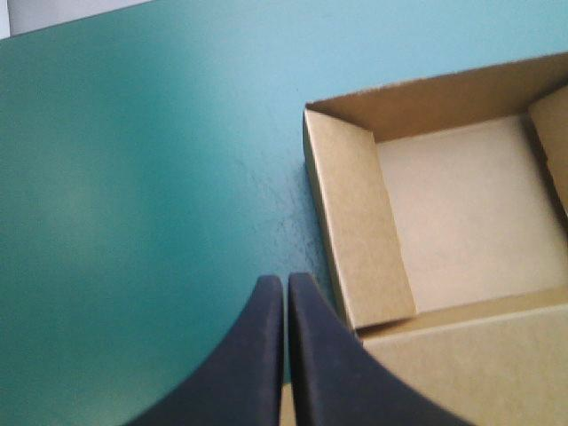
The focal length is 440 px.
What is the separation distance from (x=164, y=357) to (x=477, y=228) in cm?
31.3

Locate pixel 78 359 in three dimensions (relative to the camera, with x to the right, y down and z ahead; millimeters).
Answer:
(-187, 156, 410)

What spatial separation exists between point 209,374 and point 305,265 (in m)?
0.353

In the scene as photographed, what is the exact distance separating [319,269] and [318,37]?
266 mm

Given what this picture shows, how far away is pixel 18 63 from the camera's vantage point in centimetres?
52.9

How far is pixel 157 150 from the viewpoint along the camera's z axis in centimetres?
47.5

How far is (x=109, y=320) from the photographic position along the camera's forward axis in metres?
0.419

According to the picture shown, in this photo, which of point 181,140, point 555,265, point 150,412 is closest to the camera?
point 150,412

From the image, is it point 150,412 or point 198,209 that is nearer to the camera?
point 150,412

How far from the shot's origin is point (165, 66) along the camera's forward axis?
1.675 ft

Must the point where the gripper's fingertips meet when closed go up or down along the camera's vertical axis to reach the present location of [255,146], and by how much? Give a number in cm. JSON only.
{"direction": "up", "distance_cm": 7.9}

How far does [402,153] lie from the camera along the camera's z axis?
44.7 cm

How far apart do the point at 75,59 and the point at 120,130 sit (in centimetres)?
11.6

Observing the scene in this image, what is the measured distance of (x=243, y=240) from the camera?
1.423ft

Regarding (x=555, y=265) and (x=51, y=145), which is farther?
(x=51, y=145)

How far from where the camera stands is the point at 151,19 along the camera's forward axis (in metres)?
0.534

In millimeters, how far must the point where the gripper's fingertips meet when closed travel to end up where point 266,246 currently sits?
311

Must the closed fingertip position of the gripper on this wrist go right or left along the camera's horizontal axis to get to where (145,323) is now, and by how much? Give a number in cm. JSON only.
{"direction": "left", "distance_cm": 12.9}

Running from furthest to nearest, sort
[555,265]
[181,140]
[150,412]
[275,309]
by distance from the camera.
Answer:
[181,140], [555,265], [275,309], [150,412]

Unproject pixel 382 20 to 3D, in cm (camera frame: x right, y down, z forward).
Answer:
(11.7, -19.5, 50.6)

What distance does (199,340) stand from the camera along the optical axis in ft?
1.333

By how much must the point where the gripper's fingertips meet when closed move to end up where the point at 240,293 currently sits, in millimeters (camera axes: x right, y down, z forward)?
(-40, 66, 297)

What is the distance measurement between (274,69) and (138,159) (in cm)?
18.0

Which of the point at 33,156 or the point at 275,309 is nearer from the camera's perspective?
the point at 275,309

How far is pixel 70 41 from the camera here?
53.4 centimetres

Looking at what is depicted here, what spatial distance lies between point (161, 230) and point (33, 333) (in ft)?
0.496

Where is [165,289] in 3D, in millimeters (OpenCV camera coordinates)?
(-111, 95, 424)
